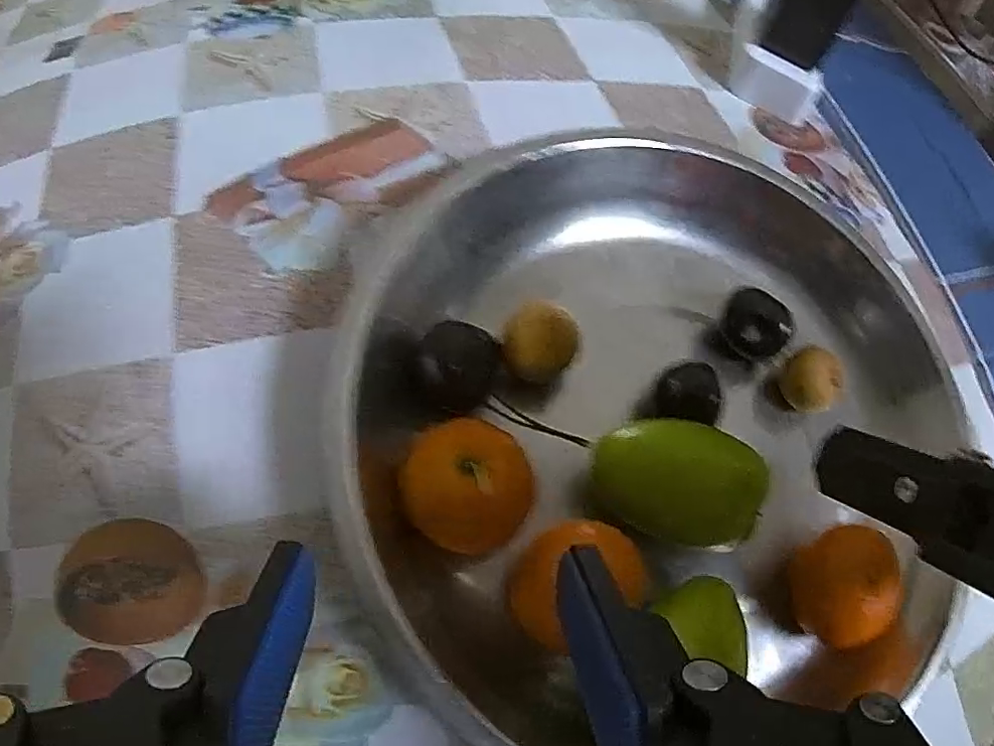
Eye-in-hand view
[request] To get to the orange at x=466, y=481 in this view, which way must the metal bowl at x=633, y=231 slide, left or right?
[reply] Left
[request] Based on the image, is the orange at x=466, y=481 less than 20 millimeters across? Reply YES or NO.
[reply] NO
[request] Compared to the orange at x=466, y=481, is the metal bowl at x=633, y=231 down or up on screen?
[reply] Up
